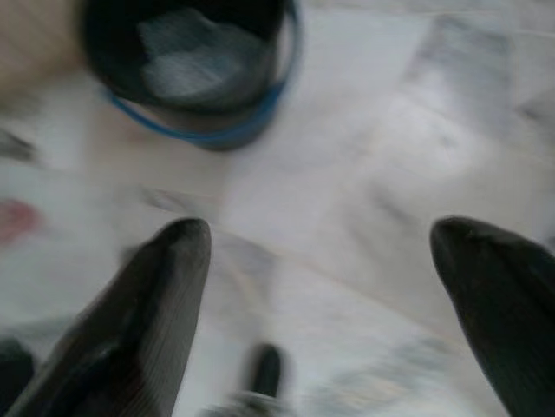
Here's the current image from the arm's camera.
1. Please compute the straight-line distance between the rubbish bin seen at (195, 65) and point (351, 185). No need to be exact. Reply in plain English.
It comes to 38 centimeters.
2. Please compute the straight-line distance between point (199, 51) and point (166, 233). No need to be exact. Reply in plain English.
It comes to 64 centimeters.
3. Please compute the straight-line distance between point (292, 319) and point (447, 240). No need to be exact. Reply in plain English.
It comes to 63 centimeters.
4. Please compute the straight-line distance between point (369, 228) and point (293, 279). No need to be exact. Reply in plain English.
It comes to 18 centimeters.
5. Is point (351, 185) nearer to the point the photo was taken from than point (447, 240)?
No
6. Estimate the distance between the camera and the rubbish bin seen at (195, 65). No need to be exact. Reply in plain English.
I'd estimate 66 centimeters.
7. How far is point (166, 233) from where the picture was taken? No need to be exact. Reply in plain English.
Somewhere near 8 centimeters.
